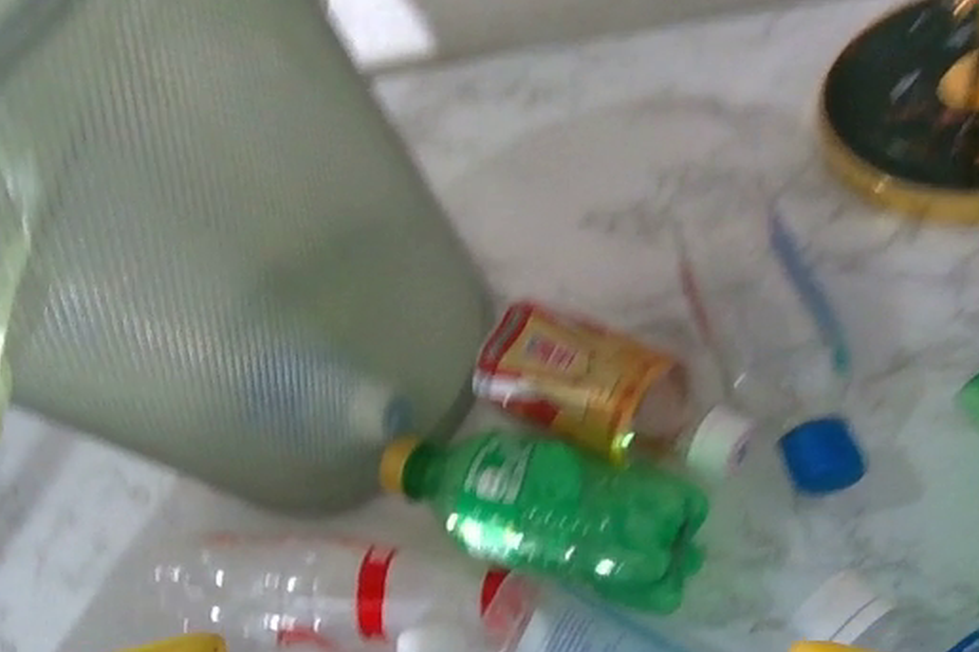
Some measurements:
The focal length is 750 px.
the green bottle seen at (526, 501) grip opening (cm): 6
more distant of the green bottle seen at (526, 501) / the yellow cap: yellow cap
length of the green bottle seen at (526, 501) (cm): 16
